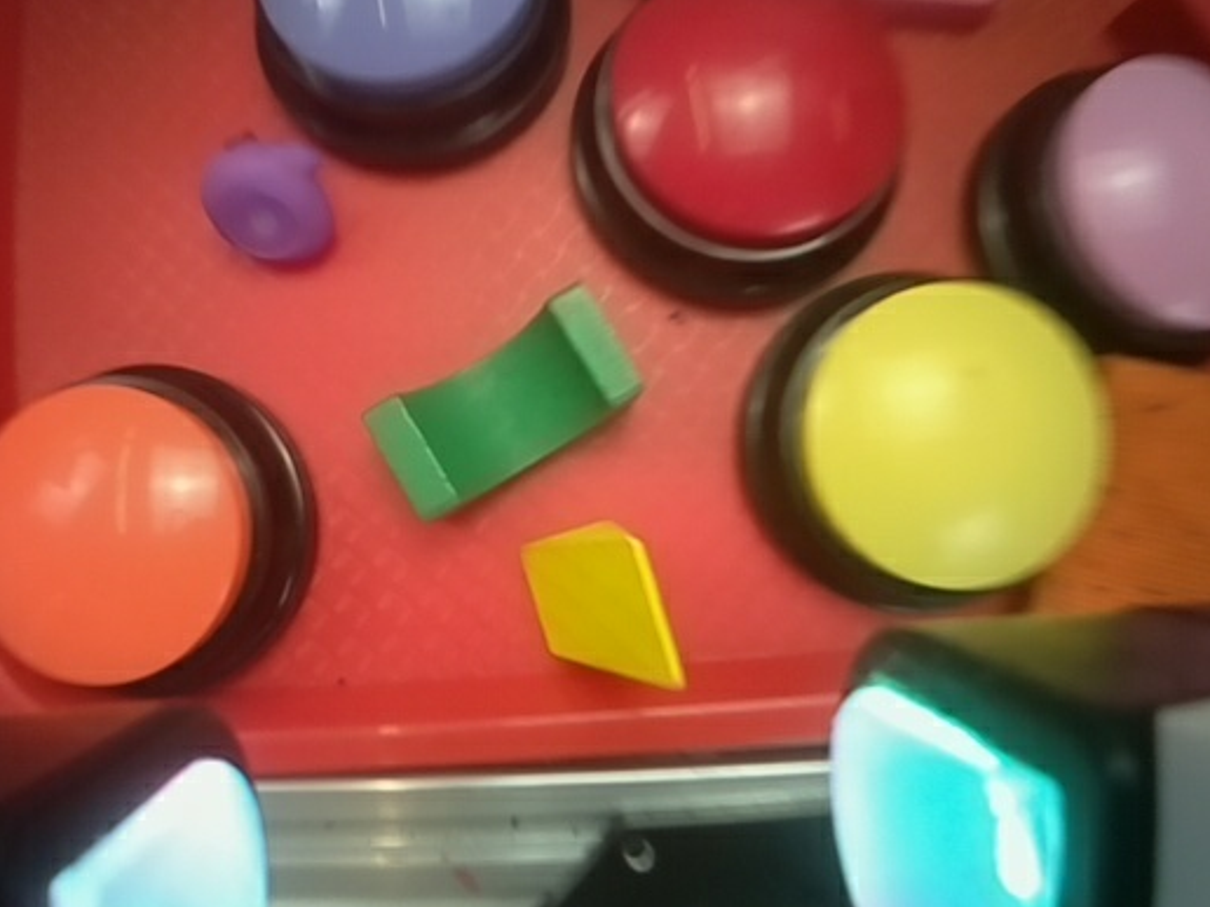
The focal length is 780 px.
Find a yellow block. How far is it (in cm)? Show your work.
Pixel: (592, 582)
Edges: (576, 531), (621, 677)
Apparent size = √((621 − 576)² + (677 − 531)²) = 153 px
True size ≈ 3.3 cm
Distance = focal length × true size ÷ apparent size = 780 × 3.3 ÷ 153 = 16.8 cm
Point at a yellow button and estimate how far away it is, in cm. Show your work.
Pixel: (953, 418)
Edges: (954, 282), (954, 589)
Apparent size = 589 − 282 = 307 px
True size ≈ 7.1 cm
Distance = focal length × true size ÷ apparent size = 780 × 7.1 ÷ 307 = 18.0 cm
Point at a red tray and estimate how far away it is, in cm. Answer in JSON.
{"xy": [97, 76], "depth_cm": 21.5}
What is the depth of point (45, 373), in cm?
20.9
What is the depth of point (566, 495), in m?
0.206
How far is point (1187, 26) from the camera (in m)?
0.196
